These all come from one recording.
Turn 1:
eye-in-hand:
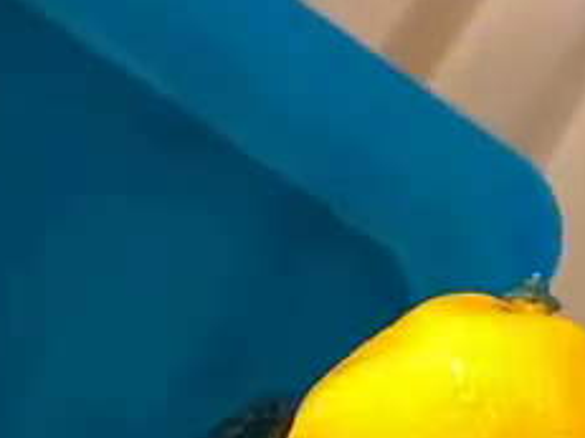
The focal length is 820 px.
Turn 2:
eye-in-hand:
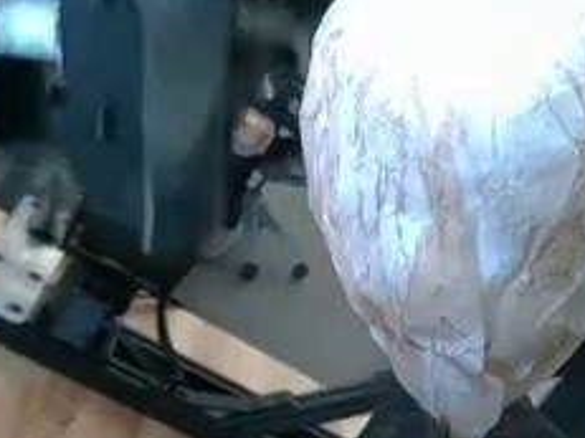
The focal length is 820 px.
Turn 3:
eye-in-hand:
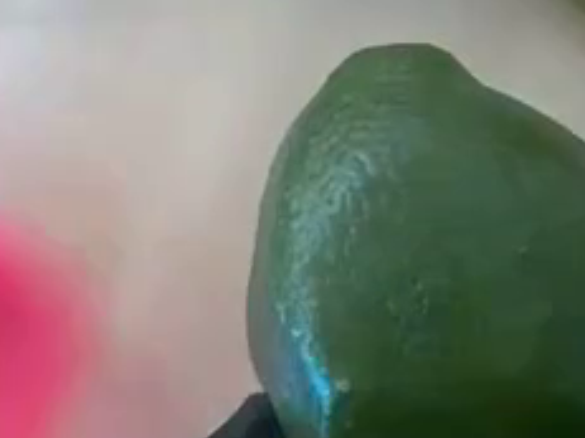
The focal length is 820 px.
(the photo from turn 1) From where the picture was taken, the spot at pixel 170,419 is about 20.6cm away.
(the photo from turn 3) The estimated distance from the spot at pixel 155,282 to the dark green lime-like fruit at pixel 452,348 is 18.3cm.
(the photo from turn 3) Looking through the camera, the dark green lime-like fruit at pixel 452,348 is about 7.9cm away.
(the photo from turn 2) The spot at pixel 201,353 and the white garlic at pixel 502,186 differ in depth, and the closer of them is the white garlic at pixel 502,186.
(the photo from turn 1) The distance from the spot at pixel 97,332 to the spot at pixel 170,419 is 2.8cm.
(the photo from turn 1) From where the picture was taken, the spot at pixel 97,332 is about 20.9cm away.
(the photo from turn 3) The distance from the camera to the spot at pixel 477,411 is 7.9cm.
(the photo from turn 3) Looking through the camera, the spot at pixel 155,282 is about 25.4cm away.
